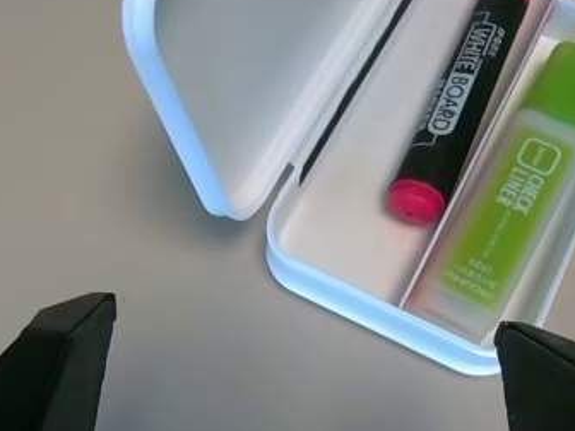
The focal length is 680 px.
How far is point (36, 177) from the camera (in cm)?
23.3
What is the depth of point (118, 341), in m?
0.207
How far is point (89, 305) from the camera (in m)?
0.114
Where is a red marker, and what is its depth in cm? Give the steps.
Location: (426, 178)
Edge pixels: (445, 67), (493, 89)
Apparent span = √((493 - 445)² + (89 - 67)²) = 53 px
Real span ≈ 1.7 cm
Depth = focal length × real span / apparent span = 680 × 1.7 / 53 = 21.8 cm
